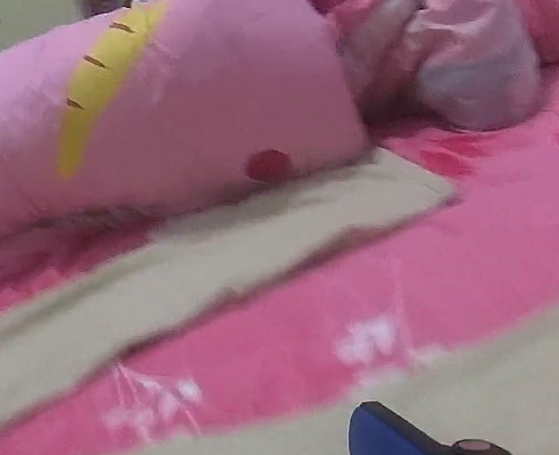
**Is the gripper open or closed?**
It's not possible to tell, because too little of the gripper is in view.

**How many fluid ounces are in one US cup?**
8 fluid ounces

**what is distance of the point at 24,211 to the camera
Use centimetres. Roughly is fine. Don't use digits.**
fifty-six centimetres

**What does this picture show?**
It shows beige fabric, which looks like a pair of trousers, lying on a pink patterned blanket beside a pink cushion.

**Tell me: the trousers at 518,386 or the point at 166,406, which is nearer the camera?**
the trousers at 518,386

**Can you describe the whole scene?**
A pink blanket with white and red patterns is spread out, with beige cloth that looks like trousers lying across it. Behind the cloth is a plump pink cushion with a yellow stripe and a red spot, next to some other pink and greyish fabric. A blue, dark-edged part, probably of the gripper, pokes in at the bottom.

